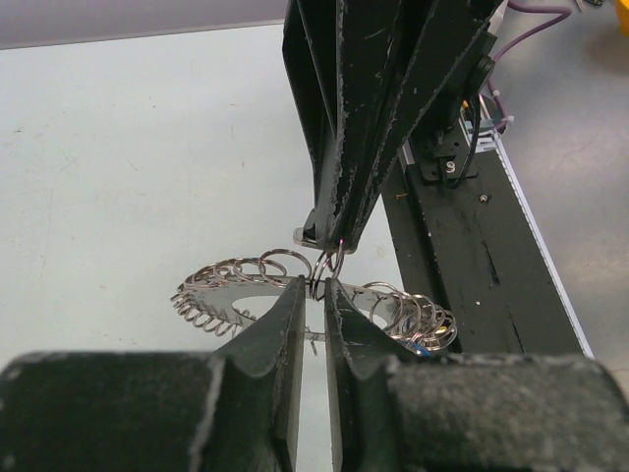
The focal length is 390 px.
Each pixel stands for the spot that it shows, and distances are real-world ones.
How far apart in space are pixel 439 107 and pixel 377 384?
478 mm

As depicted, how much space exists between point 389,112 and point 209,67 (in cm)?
54.0

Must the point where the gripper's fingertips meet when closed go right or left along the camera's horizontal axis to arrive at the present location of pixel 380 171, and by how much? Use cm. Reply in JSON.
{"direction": "right", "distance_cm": 2.1}

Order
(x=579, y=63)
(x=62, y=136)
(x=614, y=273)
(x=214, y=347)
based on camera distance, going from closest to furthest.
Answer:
1. (x=214, y=347)
2. (x=614, y=273)
3. (x=62, y=136)
4. (x=579, y=63)

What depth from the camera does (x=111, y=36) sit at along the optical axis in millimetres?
625

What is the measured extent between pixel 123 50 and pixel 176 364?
0.693m

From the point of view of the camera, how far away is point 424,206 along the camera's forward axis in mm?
451

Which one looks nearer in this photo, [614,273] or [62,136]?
[614,273]

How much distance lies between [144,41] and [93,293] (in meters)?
0.412

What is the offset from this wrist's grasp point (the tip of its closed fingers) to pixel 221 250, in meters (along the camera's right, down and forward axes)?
(-0.107, -0.005, 0.284)

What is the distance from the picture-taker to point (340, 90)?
4.12 inches

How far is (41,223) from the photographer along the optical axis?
45.1cm

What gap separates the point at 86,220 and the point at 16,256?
0.272 ft

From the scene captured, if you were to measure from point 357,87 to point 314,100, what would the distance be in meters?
0.034

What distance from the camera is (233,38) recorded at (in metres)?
0.596

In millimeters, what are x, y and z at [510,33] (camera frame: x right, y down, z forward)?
(300, -319, 591)

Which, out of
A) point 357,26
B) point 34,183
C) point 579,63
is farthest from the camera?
point 579,63

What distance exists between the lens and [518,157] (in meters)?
0.485

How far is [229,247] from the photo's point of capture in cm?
43.5

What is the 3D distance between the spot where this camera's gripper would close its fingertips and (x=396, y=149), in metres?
0.062

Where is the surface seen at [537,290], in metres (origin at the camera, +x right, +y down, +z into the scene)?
(0.232, 0.055, 0.403)

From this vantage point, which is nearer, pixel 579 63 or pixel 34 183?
pixel 34 183

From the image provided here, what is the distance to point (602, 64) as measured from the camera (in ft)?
1.836

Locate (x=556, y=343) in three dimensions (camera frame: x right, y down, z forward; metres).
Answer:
(0.238, 0.104, 0.378)

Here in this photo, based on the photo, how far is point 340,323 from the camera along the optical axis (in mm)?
97

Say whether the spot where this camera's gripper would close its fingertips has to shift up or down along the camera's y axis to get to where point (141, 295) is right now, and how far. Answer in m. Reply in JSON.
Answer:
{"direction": "down", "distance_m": 0.043}

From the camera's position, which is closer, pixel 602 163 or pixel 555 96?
pixel 602 163
